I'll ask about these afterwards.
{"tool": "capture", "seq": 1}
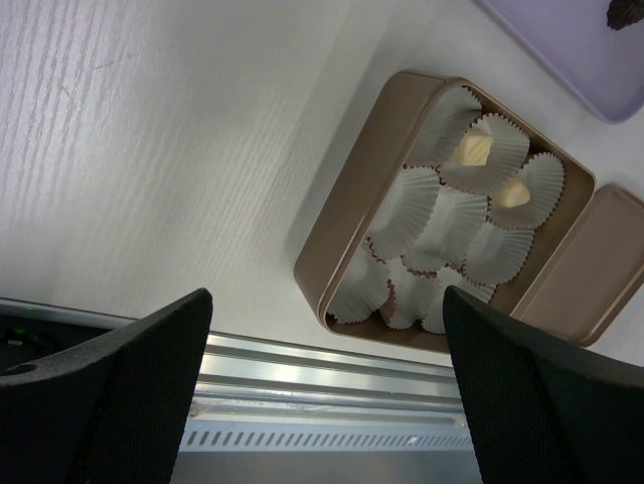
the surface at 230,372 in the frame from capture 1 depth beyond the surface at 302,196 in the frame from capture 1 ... 5.0 centimeters
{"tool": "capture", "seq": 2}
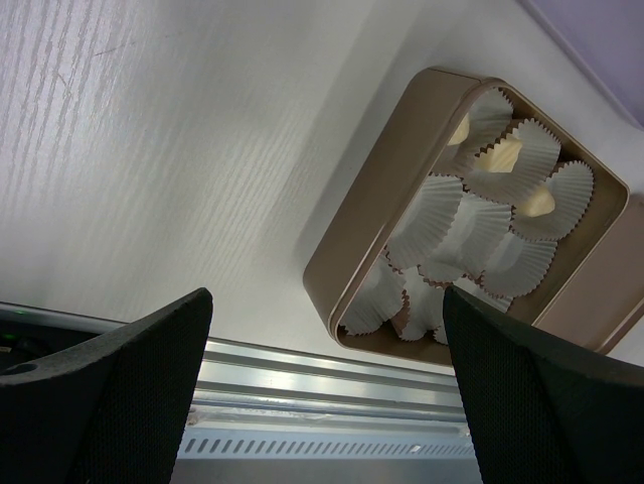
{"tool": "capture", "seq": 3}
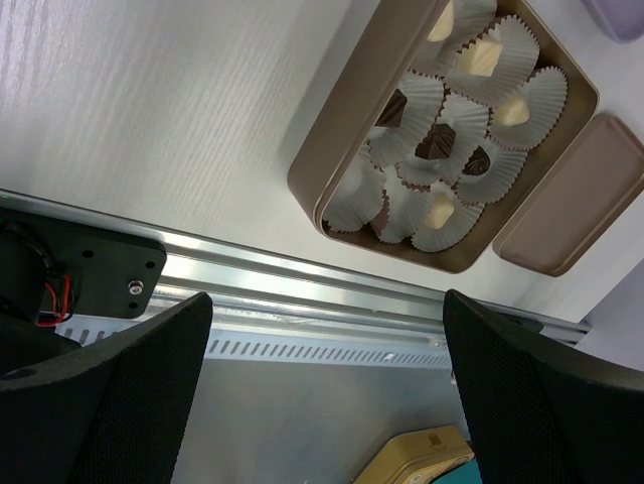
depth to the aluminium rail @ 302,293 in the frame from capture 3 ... 38.0 centimeters
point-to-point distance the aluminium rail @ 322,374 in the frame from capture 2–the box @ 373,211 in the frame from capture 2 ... 17.9 centimeters
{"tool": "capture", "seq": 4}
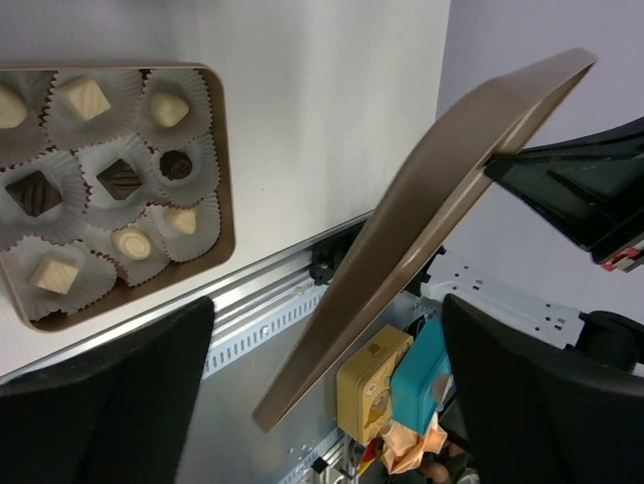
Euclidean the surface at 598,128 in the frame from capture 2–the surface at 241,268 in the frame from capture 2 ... 31.0 centimeters
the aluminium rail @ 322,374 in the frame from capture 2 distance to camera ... 35.3 centimeters
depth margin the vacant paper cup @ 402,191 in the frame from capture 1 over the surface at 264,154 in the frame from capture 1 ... 4.6 centimeters
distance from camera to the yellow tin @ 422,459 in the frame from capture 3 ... 66.1 centimeters
